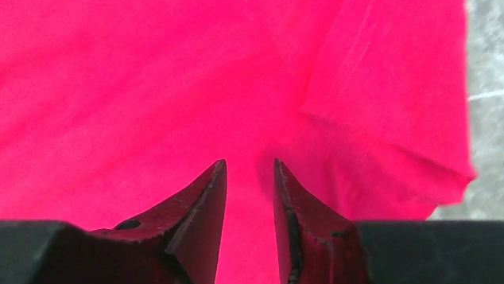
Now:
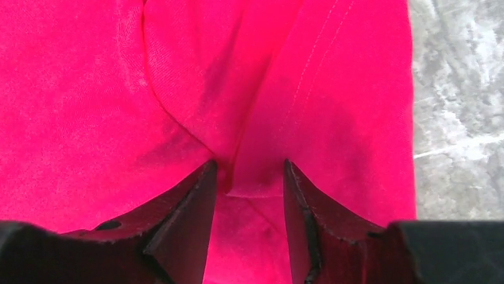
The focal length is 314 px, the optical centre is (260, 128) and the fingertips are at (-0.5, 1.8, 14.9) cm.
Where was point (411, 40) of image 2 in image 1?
out of view
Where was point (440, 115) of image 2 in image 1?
[491, 57]
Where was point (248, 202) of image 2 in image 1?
[312, 125]
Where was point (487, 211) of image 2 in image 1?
out of view
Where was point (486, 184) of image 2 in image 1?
out of view
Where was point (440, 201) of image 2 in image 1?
[491, 151]
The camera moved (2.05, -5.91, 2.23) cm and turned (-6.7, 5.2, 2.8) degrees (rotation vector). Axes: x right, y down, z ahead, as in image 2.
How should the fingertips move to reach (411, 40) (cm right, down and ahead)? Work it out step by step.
In image 1: out of view, so can't triangulate
Estimated depth ≈ 13.0 cm
Right of the camera = (x − centre x) × depth / focal length = (411 − 260) × 13.0 / 314 = 6.3 cm
Down from the camera = (y − centre y) × depth / focal length = (40 − 128) × 13.0 / 314 = -3.6 cm
Offset = (right, down, depth) − fingertips = (6.3, -3.6, 13.0) − (-0.5, 1.8, 14.9) = (6.8, -5.4, -1.9) cm
Would closing now pinch that exact spot? no
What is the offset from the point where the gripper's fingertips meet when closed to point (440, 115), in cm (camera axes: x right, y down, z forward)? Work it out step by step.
In image 1: (491, 57)
Lens distortion: small
With the camera's turn undone = (491, 57) rotated by (6.7, -5.2, -2.8) degrees = (452, 12)
Parallax in y = 12 − 115 = -103 px
Pixels from centre = 12 − 128 = -116 px
Depth = (focal length × move down − pixels from centre × move ahead) / parallax = (314 × (-5.91) − (-116) × 2.23) / (-103) = (-1855.74 − (-258.68)) / (-103) = -1597.06 / (-103) = 15.5 cm
Right of the camera = (x − centre x) × depth / focal length = (440 − 260) × 15.5 / 314 = 8.9 cm
Down from the camera = (y − centre y) × depth / focal length = (115 − 128) × 15.5 / 314 = -0.6 cm
Offset = (right, down, depth) − fingertips = (8.9, -0.6, 15.5) − (-0.5, 1.8, 14.9) = (9.4, -2.4, 0.6) cm
Would closing now pinch that exact spot? no
